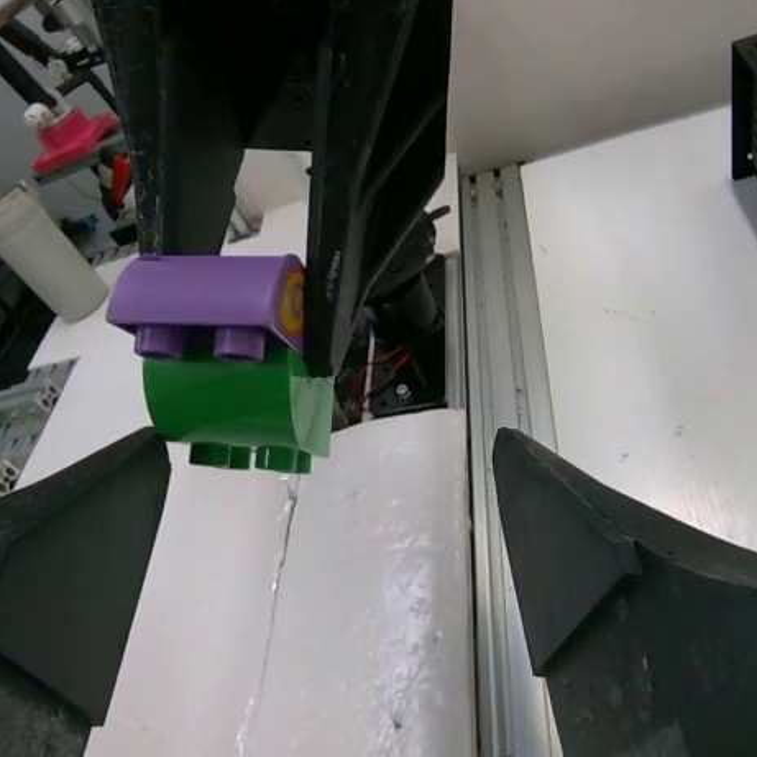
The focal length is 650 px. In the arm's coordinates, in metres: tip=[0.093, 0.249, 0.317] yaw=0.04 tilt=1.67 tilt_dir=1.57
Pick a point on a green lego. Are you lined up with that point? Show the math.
Green lego: pixel (229, 408)
Going straight down, the gripper lands at: (328, 441)
Offset right in the image ≈ -0.008 m
Offset up in the image ≈ -0.012 m (measured parallel to the ground, though from here the point appears above the landing spot)
Image right, in the arm's axes = (cos(yaw), sin(yaw)) = (cos(0.04), sin(0.04)) = (0.999, 0.040)
Image up, in the arm's axes = (-sin(yaw), cos(yaw)) = (-0.040, 0.999)
Move = offset right × image right + offset up × image up = -0.008 × (0.999, 0.040) + (-0.012) × (-0.040, 0.999) = (-0.008, -0.012) m
New position = tip + move = (0.093, 0.249) + (-0.008, -0.012) = (0.085, 0.237) m
Distance to move = √((-0.008)² + (-0.012)²) = 0.014 m
Lined up (within 0.02 m)? 0.014 < 0.02, so yes
